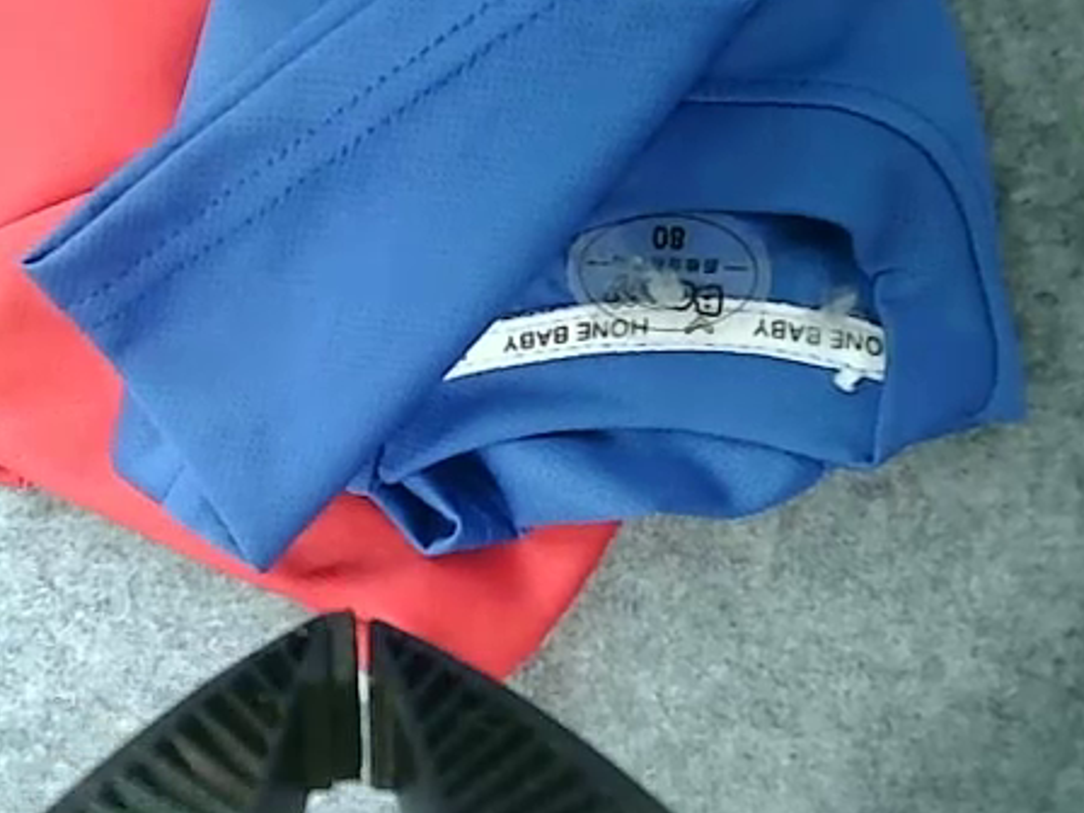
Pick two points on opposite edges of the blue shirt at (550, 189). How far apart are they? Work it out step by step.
Real span: about 16.4 cm
Edges: (38, 252), (982, 137)
Span in the image = sqrt((982 - 38)^2 + (252 - 137)^2) = 951 px
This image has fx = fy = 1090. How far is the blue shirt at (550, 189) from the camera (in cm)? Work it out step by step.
Depth = focal length * real span / span in the image = 1090 * 16.4 / 951 = 18.8 cm
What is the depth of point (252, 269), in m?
0.185
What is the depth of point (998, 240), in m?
0.198
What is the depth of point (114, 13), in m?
0.195
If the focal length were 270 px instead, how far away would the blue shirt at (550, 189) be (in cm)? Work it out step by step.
Depth = focal length * real span / span in the image = 270 * 16.4 / 951 = 4.7 cm
